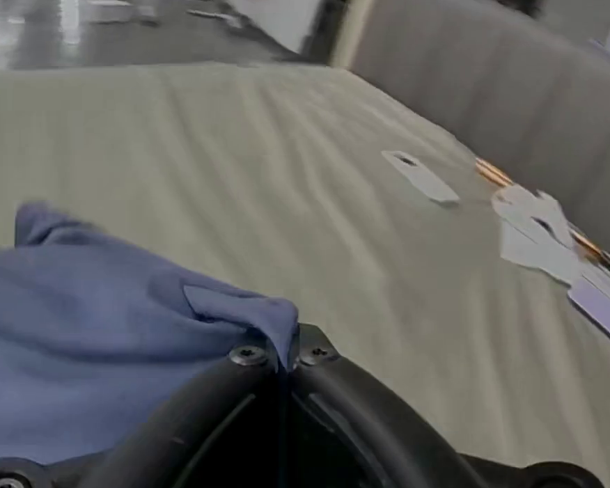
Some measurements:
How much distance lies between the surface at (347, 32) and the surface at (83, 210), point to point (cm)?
About 97.2 cm apart.
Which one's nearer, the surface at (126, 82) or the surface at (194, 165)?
The surface at (194, 165) is nearer.
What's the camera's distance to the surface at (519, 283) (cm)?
I'd say 54.5 cm.
